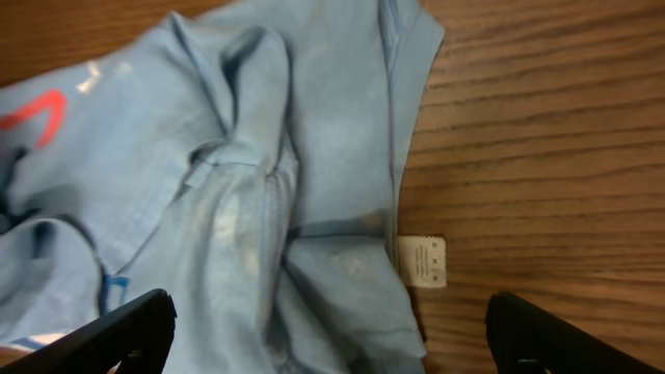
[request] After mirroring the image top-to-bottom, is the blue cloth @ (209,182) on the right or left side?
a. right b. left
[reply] b
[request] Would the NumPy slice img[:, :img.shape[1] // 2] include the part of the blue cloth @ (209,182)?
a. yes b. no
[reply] a
